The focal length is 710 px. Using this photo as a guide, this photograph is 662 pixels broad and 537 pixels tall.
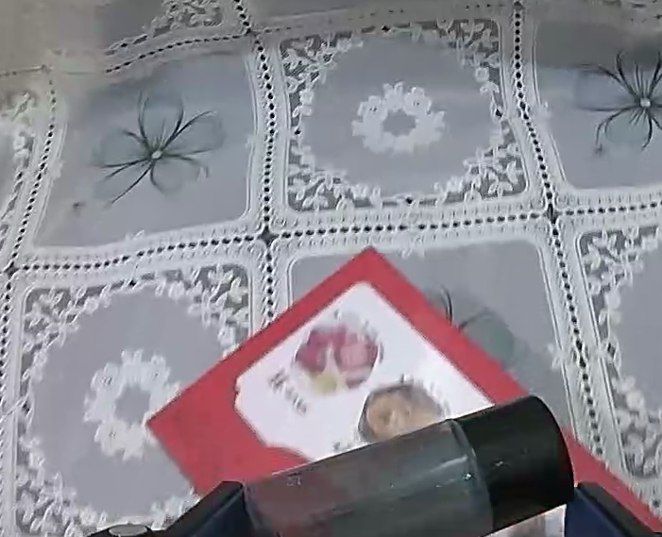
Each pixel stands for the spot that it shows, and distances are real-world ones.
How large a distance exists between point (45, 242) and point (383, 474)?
241mm

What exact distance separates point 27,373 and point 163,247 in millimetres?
80

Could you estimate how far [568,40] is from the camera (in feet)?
0.997

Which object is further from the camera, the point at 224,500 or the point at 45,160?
the point at 45,160

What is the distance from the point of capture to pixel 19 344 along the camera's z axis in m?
0.286

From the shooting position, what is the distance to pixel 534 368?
259 millimetres

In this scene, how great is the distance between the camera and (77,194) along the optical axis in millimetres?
324

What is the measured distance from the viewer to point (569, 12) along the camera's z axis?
286mm

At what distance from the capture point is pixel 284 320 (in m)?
0.218

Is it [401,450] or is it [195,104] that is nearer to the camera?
[401,450]

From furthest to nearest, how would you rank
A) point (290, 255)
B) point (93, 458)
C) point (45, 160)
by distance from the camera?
point (45, 160) > point (290, 255) > point (93, 458)

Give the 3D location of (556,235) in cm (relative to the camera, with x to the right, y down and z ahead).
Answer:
(9.4, -1.5, 28.5)

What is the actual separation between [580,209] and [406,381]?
13.5 cm

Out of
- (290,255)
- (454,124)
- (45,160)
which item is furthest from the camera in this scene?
(45,160)

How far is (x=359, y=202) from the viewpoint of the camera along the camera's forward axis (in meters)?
0.302

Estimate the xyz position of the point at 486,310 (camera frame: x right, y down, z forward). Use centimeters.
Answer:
(6.1, 1.6, 27.3)

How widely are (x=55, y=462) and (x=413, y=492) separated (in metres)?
0.193

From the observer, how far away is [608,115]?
1.020ft

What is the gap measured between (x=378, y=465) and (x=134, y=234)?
214 mm

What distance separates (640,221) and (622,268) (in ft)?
0.084

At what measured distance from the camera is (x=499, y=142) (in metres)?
0.310

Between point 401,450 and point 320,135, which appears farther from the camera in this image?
point 320,135

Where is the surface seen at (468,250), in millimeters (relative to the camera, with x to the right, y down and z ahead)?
(57, -8, 287)
